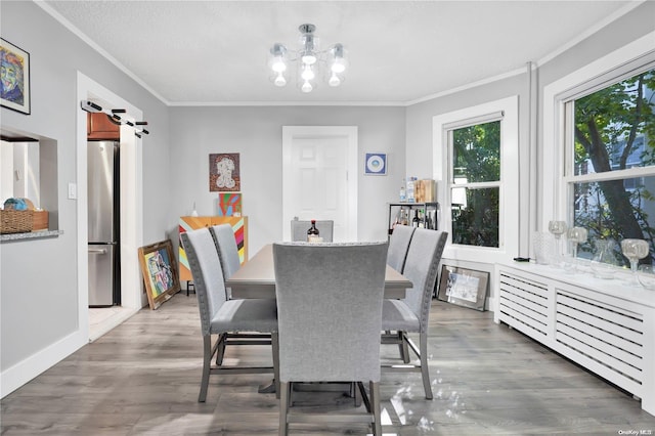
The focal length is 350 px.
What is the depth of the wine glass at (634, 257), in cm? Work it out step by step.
Endpoints: (638, 238), (638, 282)
True span: about 27.0 cm
Span in the image = 282 - 238 = 44 px
Distance = focal length * true span / span in the image = 350 * 27.0 / 44 = 214.8 cm
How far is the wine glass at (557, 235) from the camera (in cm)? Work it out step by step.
Endpoints: (557, 220), (557, 264)
True span: about 37.0 cm
Span in the image = 264 - 220 = 44 px
Distance = focal length * true span / span in the image = 350 * 37.0 / 44 = 294.3 cm
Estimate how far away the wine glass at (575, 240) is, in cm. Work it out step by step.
Endpoints: (576, 226), (576, 270)
True span: about 34.3 cm
Span in the image = 270 - 226 = 44 px
Distance = focal length * true span / span in the image = 350 * 34.3 / 44 = 272.8 cm
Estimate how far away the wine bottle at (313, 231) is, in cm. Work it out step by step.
Endpoints: (313, 219), (314, 242)
True span: about 20.0 cm
Span in the image = sqrt((314 - 313)^2 + (242 - 219)^2) = 23 px
Distance = focal length * true span / span in the image = 350 * 20.0 / 23 = 304.3 cm
